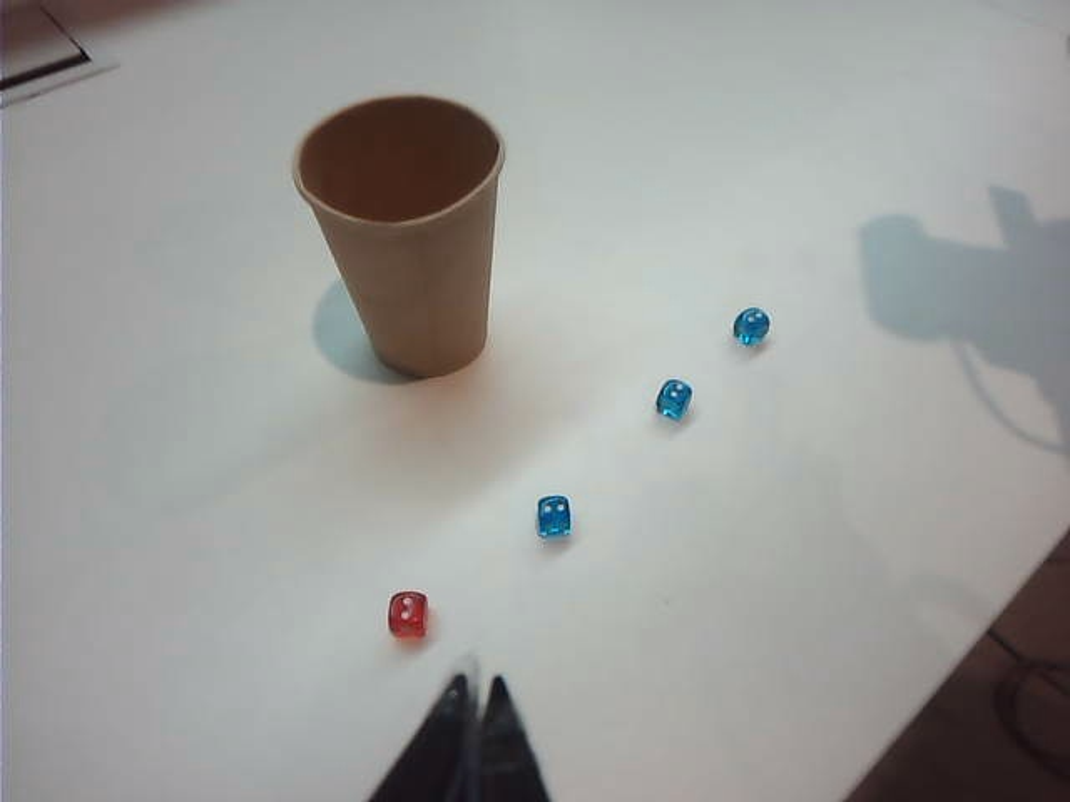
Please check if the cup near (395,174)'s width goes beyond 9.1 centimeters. No
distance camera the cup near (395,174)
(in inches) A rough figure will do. Around 12 inches
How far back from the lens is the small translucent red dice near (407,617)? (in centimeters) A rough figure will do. Around 25 centimeters
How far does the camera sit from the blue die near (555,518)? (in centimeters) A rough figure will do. Around 27 centimeters
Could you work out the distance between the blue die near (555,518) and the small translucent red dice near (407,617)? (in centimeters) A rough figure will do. Around 6 centimeters
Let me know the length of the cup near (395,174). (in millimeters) Around 105 millimeters
